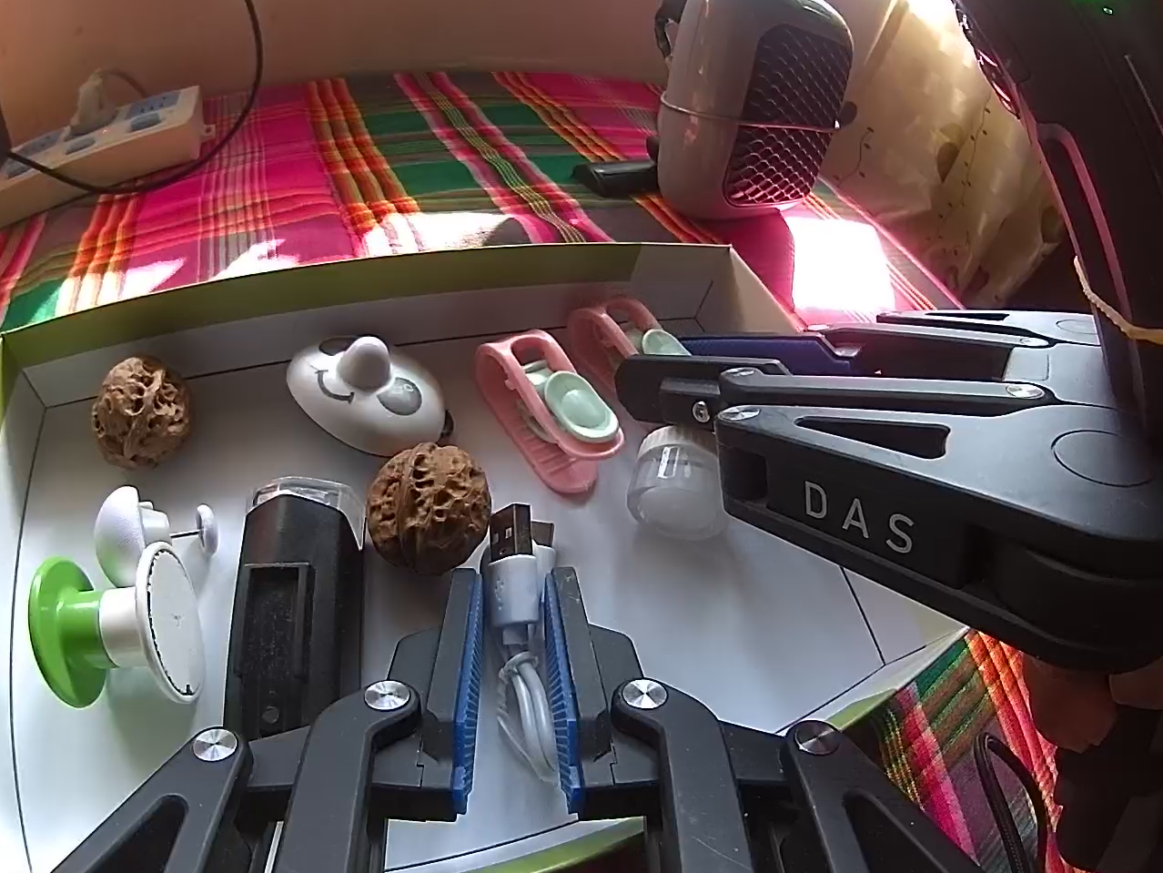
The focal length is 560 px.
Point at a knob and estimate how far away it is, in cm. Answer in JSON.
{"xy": [365, 392], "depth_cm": 13.3}
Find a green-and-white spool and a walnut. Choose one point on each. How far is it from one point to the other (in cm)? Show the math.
Green-and-white spool: pixel (116, 629), depth ≈ 8.5 cm
Walnut: pixel (429, 508), depth ≈ 11.6 cm
Gap across the image ≈ 6.4 cm
Depth gap = 11.6 - 8.5 = 3.1 cm
Straight-line distance = sqrt(gap across the image^2 + depth gap^2) = sqrt(6.4^2 + 3.1^2) = 7.1 cm
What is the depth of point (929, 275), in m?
0.295
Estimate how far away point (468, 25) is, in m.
0.340
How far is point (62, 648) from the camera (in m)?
0.079
